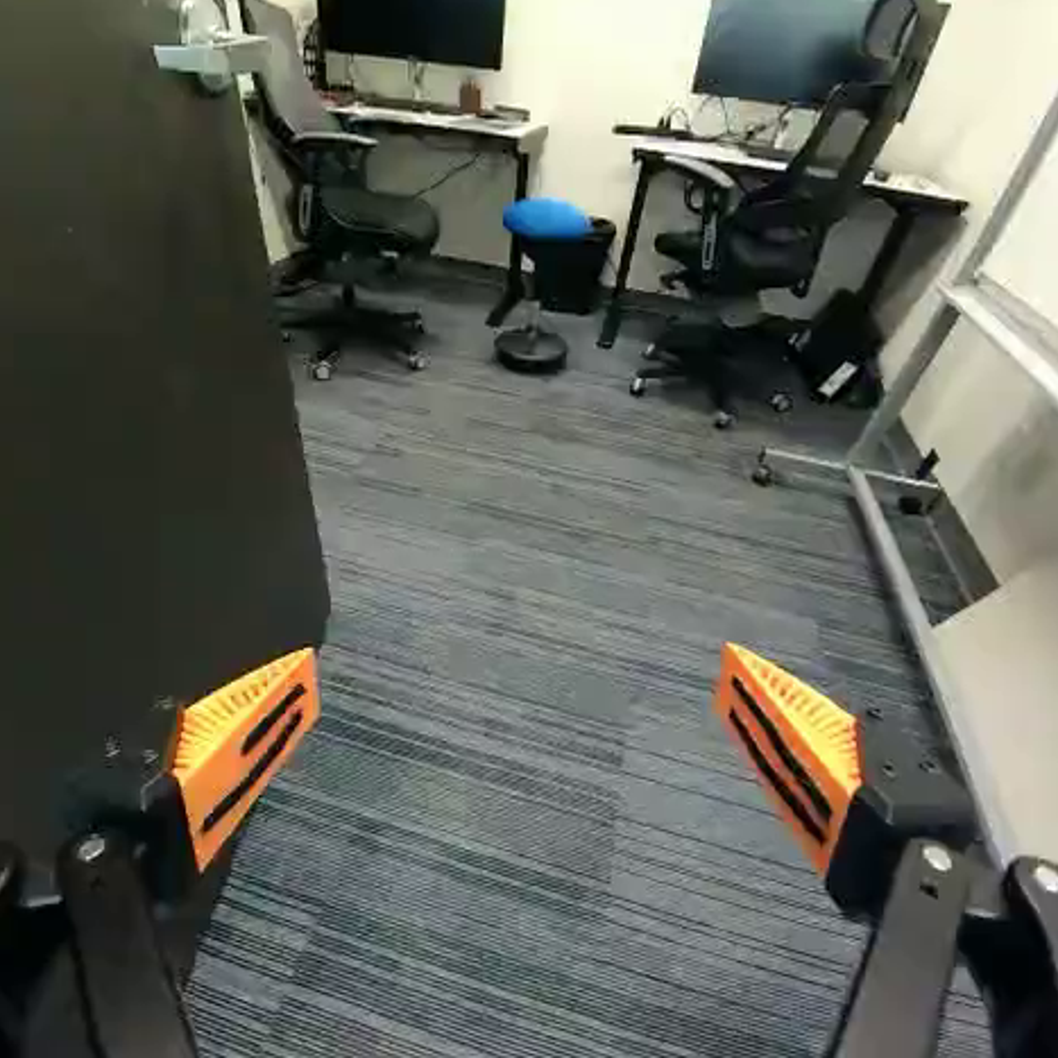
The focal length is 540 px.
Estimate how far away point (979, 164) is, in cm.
190.9
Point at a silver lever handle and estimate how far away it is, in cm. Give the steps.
Pixel: (216, 50)
Edge pixels: (179, 28), (253, 72)
Size in pixels = √((253 - 179)² + (72 - 28)²) = 86 px
Actual size ≈ 8.5 cm
Depth = focal length · actual size / size in pixels = 540 · 8.5 / 86 = 53.4 cm
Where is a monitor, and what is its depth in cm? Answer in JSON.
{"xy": [442, 16], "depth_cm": 215.2}
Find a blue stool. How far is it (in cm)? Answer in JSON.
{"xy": [547, 225], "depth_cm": 185.5}
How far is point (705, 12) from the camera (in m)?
2.09
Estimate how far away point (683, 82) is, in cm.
223.7
